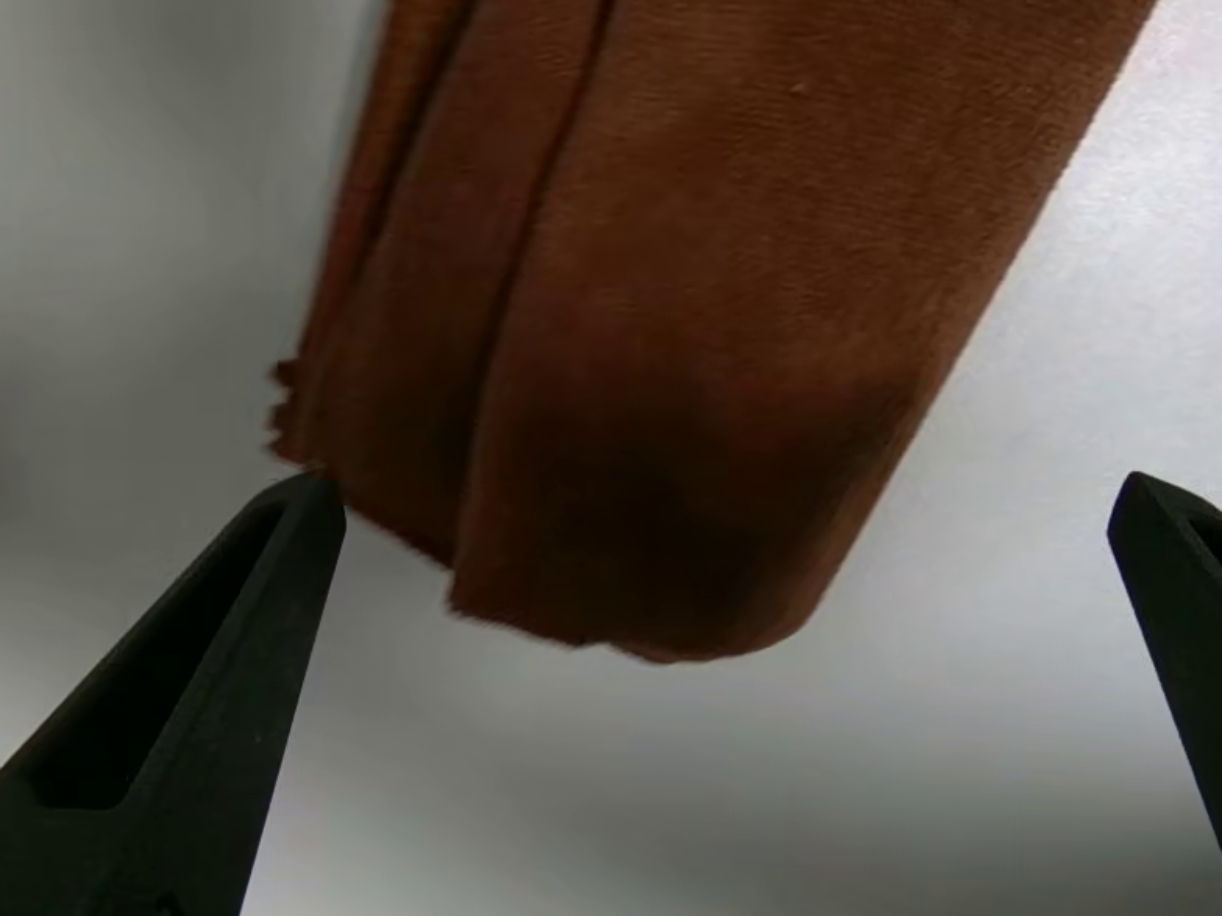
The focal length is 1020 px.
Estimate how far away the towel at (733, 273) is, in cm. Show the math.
True size ≈ 10.4 cm
Opposite edges: (351, 156), (963, 344)
Apparent size = √((963 − 351)² + (344 − 156)²) = 640 px
Distance from the camera = focal length × true size / apparent size = 1020 × 10.4 / 640 = 16.6 cm
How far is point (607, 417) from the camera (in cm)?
16.1
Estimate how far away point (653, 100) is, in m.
0.143
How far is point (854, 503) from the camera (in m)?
0.176
